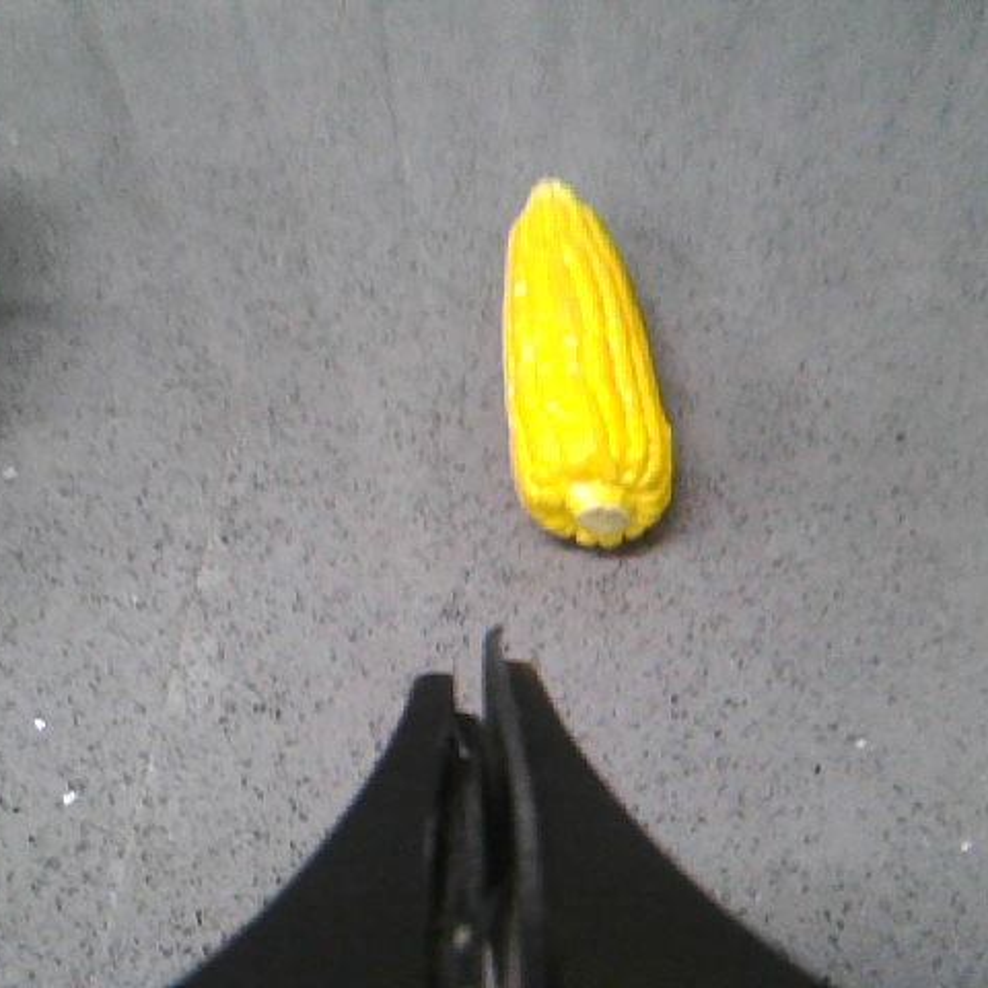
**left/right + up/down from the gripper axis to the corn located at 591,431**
right by 3.6 centimeters, then down by 2.5 centimeters

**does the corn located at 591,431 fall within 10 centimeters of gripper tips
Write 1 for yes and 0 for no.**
0

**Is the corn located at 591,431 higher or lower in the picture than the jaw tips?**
higher

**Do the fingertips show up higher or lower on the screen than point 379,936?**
higher

